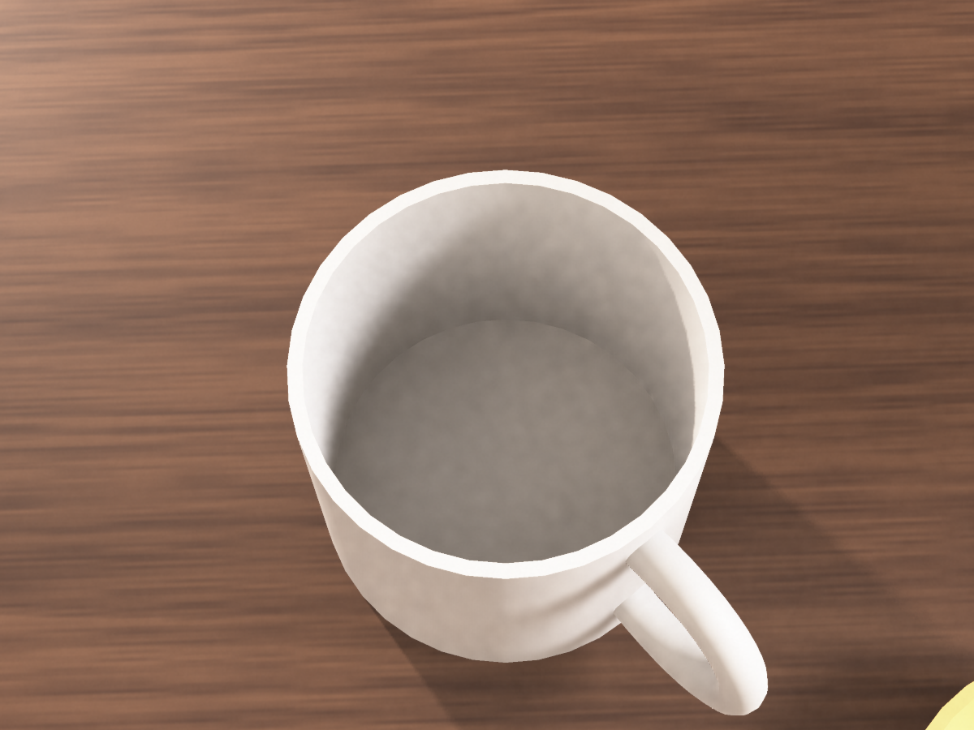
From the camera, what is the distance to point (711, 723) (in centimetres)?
41.1

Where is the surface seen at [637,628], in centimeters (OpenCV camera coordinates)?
(3.3, 5.8, 39.7)

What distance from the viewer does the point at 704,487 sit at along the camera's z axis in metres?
0.431

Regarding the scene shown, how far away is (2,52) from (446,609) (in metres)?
0.204

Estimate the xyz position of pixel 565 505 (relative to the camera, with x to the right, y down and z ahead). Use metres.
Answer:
(0.018, 0.033, 0.425)

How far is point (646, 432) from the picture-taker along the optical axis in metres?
0.432

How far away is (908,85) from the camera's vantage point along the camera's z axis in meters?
0.469

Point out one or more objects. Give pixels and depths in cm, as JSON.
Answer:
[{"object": "mug", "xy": [519, 427], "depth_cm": 43.2}]

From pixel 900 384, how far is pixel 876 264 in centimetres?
3.2

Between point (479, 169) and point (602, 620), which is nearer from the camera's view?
point (602, 620)

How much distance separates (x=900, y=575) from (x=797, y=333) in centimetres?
6.4

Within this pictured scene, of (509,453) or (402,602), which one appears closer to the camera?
(402,602)

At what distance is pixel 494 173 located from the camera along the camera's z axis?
37.4 centimetres

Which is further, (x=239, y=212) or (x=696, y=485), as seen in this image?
(x=239, y=212)

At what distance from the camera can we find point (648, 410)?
0.434 metres

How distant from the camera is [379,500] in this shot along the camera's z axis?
42.6 centimetres

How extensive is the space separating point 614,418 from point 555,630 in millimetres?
63

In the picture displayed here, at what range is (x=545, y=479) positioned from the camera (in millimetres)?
428
